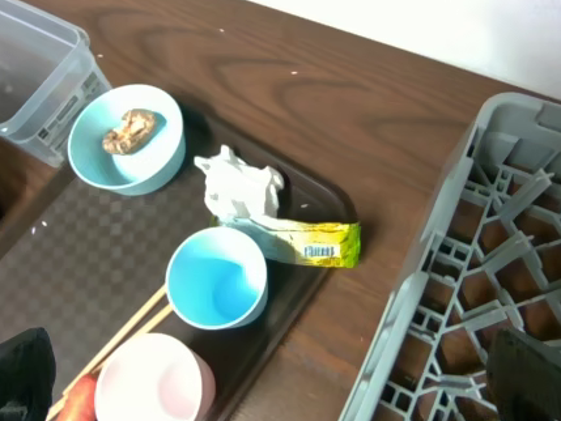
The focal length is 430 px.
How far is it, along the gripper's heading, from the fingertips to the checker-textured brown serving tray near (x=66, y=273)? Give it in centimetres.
Around 28.6 centimetres.
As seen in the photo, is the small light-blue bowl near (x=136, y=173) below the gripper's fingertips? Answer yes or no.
No.
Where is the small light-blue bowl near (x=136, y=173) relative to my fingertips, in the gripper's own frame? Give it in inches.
Left 5.9 inches, down 3.3 inches, forward 14.1 inches.
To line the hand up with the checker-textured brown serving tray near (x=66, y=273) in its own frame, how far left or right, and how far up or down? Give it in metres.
Left 0.211 metres, down 0.165 metres.
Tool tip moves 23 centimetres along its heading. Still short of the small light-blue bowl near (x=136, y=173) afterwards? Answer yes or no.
Yes.
